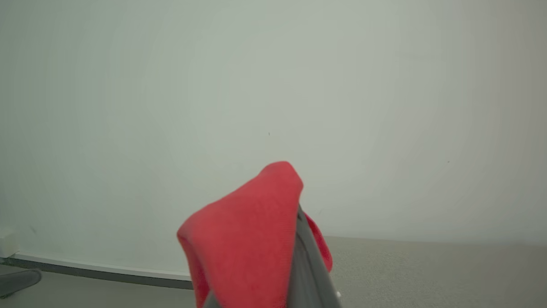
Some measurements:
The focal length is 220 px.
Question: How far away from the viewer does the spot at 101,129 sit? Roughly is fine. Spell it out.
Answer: seventy-one centimetres

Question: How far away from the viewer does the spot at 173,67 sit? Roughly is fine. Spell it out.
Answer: sixty-six centimetres

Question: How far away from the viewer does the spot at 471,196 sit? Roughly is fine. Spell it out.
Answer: sixty-five centimetres

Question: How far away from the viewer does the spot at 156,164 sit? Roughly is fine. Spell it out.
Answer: seventy-two centimetres

